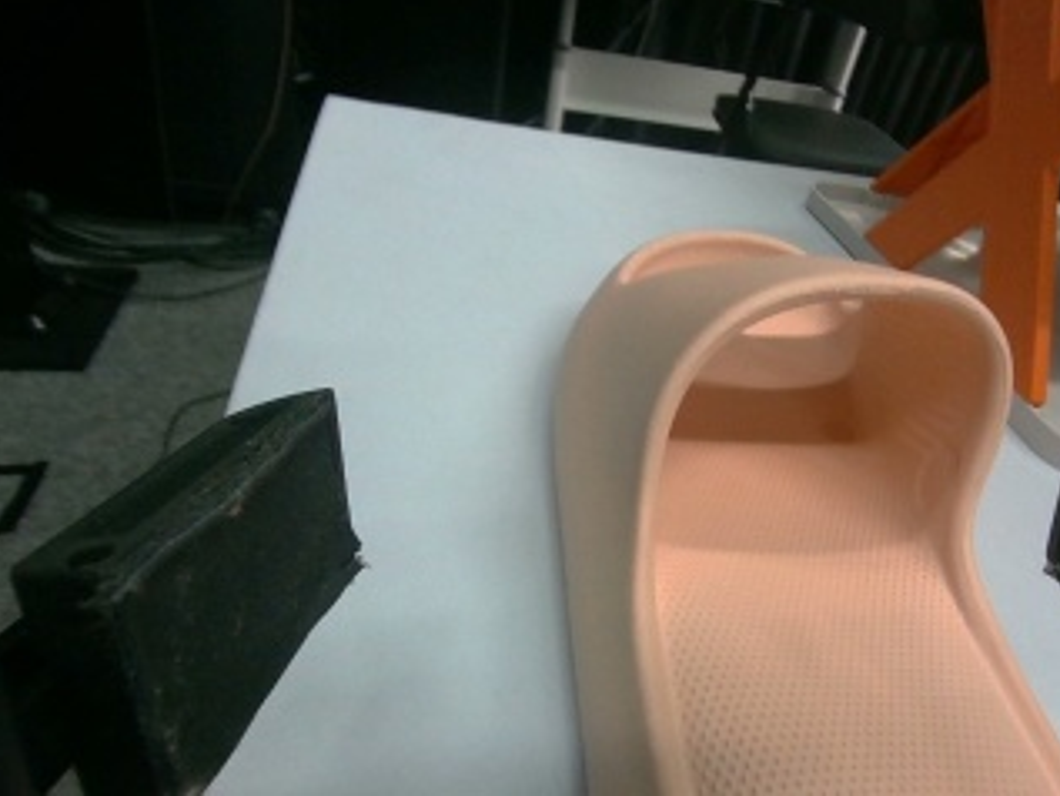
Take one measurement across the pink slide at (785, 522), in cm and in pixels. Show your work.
True size: about 11.2 cm
Edge pixels: (558, 543), (974, 505)
Apparent size = sqrt((974 - 558)^2 + (543 - 505)^2) = 418 px
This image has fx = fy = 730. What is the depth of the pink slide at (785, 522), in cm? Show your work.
Depth = focal length * true size / apparent size = 730 * 11.2 / 418 = 19.6 cm
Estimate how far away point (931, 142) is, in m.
0.446
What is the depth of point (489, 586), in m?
0.175
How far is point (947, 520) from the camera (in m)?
0.198
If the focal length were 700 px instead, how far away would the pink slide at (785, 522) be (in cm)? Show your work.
Depth = focal length * true size / apparent size = 700 * 11.2 / 418 = 18.8 cm
